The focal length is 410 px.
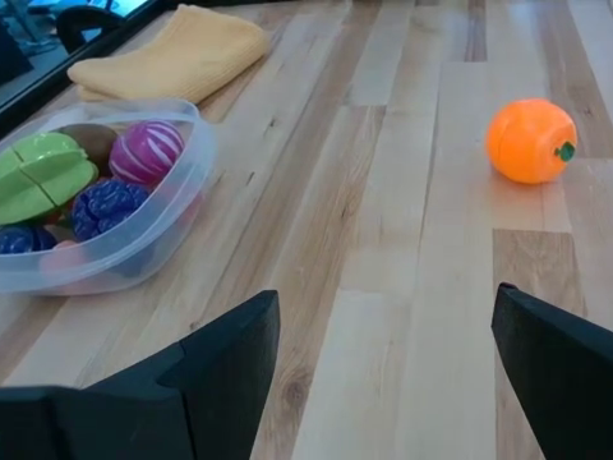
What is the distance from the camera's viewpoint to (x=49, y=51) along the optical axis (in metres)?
3.51

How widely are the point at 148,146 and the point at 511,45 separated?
37.4 centimetres

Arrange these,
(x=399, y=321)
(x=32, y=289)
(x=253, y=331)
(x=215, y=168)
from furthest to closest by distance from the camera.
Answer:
(x=215, y=168) → (x=32, y=289) → (x=399, y=321) → (x=253, y=331)

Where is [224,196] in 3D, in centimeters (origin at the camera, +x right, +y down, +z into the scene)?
(-6.4, -2.7, 33.5)

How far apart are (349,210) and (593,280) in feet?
0.52

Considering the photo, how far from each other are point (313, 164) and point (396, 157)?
2.66 inches

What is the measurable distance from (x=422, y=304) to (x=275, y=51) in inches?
15.63

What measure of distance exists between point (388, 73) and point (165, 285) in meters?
0.30

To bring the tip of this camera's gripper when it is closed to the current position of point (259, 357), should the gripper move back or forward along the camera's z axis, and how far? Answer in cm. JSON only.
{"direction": "back", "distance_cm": 1.8}

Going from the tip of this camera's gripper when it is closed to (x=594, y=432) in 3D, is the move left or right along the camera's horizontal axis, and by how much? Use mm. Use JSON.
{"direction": "right", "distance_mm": 28}

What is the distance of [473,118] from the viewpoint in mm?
343

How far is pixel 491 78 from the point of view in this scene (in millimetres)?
381

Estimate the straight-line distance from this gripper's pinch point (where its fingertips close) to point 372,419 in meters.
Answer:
0.11

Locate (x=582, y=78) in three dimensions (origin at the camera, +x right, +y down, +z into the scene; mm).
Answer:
(252, -139, 354)

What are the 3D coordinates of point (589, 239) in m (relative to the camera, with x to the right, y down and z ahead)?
(0.173, 0.006, 0.236)

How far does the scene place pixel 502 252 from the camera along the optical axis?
0.24 metres

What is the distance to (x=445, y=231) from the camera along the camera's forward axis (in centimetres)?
26.4

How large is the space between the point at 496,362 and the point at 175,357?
18.0 centimetres

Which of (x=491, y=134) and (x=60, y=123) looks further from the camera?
(x=60, y=123)

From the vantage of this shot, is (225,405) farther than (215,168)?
No

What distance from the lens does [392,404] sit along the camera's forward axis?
0.645 ft

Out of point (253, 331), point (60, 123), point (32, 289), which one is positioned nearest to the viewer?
point (253, 331)

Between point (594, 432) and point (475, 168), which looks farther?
point (475, 168)

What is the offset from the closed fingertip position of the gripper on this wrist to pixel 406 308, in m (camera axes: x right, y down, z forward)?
(0.037, 0.024, 0.123)

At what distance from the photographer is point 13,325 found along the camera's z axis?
0.28m

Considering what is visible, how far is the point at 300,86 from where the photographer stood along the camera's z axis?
17.27 inches

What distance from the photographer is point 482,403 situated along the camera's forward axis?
18.8 cm
